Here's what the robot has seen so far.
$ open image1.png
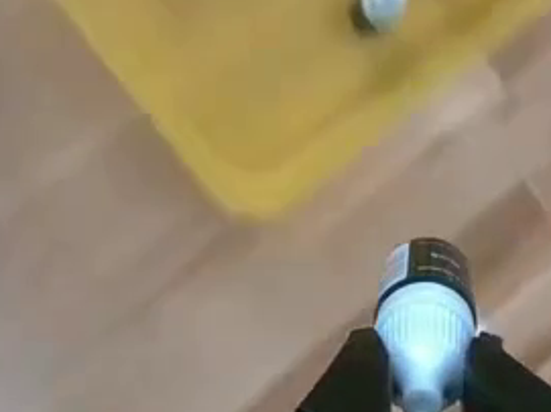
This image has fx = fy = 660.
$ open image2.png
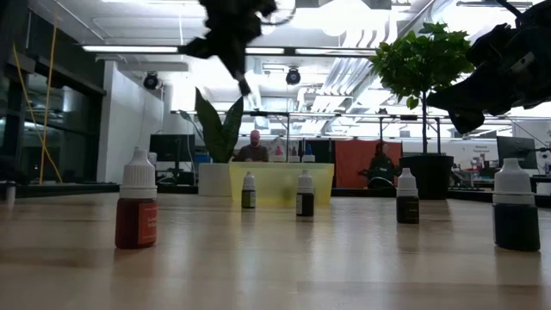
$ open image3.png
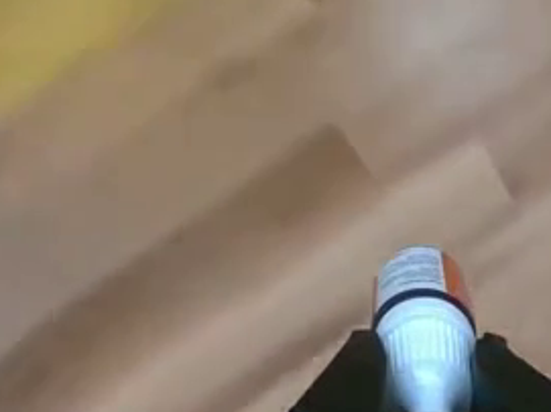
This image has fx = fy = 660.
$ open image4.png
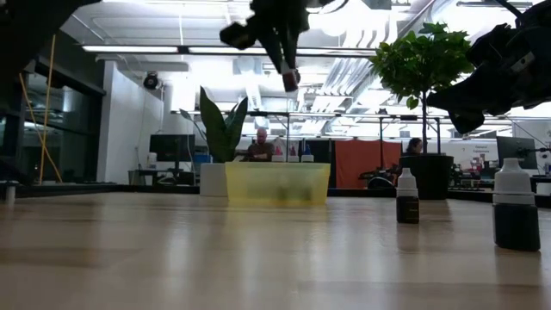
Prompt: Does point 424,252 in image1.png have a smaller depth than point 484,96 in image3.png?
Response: Yes.

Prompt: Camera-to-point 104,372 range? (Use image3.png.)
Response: Roughly 30.5 cm.

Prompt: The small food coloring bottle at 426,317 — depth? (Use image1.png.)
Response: Roughly 10.0 cm.

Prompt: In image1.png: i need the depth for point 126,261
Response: Roughly 30.9 cm.

